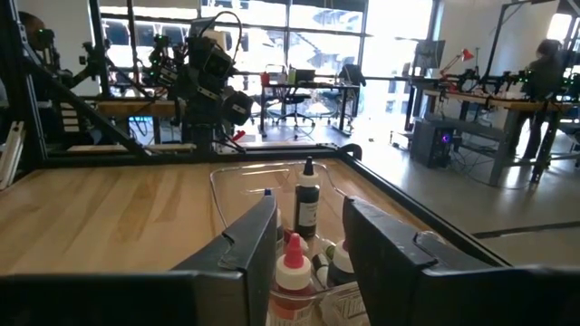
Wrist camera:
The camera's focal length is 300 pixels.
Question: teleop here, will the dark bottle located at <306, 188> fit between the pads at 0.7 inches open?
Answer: No

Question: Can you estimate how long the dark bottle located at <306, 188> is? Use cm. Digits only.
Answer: 12.1

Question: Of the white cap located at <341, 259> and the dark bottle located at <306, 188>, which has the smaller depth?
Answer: white cap

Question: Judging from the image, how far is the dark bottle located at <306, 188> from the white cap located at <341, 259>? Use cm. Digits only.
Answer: 17.4

